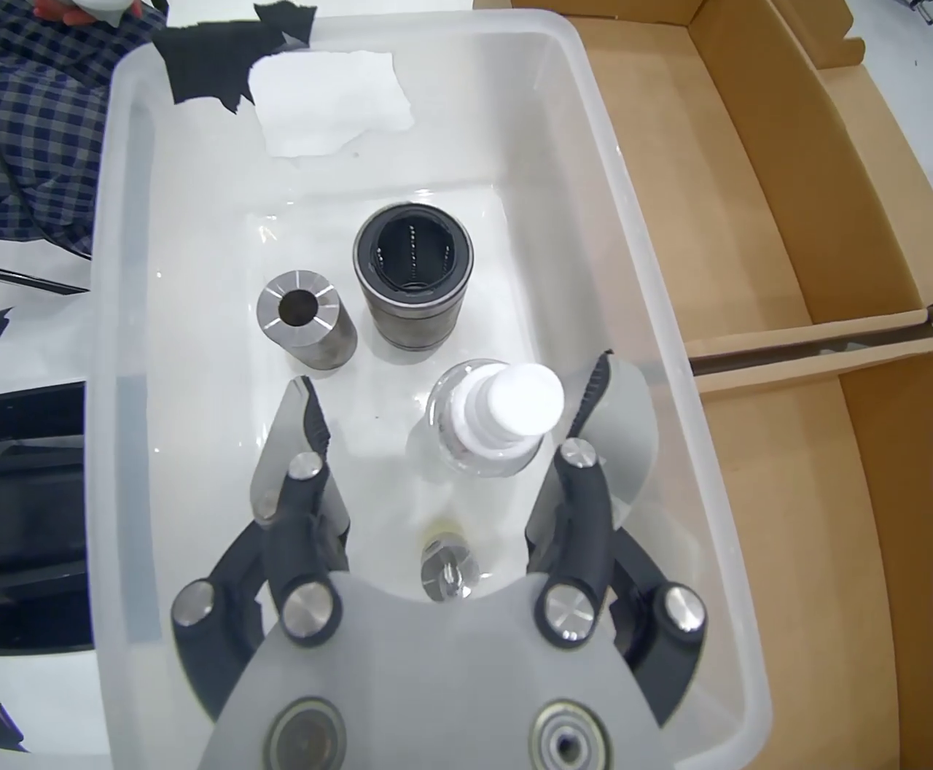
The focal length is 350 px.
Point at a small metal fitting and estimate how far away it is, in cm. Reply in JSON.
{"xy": [447, 566], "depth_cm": 14.4}
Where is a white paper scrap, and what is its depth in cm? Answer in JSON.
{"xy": [328, 100], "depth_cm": 16.4}
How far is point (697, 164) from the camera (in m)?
0.256
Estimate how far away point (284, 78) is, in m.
0.150
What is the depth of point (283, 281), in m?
0.162
